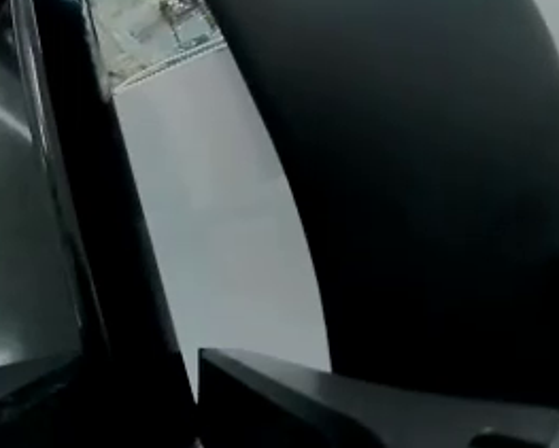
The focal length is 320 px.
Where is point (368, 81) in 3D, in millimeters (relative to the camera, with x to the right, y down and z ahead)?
(43, -61, 143)

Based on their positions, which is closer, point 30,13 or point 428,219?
point 30,13

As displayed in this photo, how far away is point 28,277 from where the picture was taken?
0.11 meters

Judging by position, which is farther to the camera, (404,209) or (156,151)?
(156,151)

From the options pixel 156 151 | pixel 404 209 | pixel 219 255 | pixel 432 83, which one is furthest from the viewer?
pixel 219 255

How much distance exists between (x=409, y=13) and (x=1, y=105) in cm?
19.2

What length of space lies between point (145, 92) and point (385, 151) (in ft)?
0.50

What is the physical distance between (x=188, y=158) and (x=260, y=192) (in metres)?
0.06

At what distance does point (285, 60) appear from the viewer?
14.4cm

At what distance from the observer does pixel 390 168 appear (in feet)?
0.51

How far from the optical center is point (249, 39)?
5.63 inches

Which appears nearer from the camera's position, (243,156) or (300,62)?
(300,62)

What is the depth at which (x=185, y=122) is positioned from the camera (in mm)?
204

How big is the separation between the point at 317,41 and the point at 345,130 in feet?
0.14

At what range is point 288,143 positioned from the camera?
157 millimetres

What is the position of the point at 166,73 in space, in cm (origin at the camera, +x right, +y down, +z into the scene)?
(-6.9, -10.1, 19.0)

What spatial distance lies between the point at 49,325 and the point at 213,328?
0.18 m

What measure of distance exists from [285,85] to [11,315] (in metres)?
0.17

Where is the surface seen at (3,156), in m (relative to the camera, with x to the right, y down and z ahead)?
(-0.116, -0.029, 0.101)

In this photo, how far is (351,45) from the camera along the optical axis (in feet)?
0.46

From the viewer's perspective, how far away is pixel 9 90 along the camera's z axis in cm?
9.7

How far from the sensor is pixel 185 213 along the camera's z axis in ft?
0.76

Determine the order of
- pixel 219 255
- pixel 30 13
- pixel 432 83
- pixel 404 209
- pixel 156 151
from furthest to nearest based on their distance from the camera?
pixel 219 255 → pixel 156 151 → pixel 404 209 → pixel 432 83 → pixel 30 13
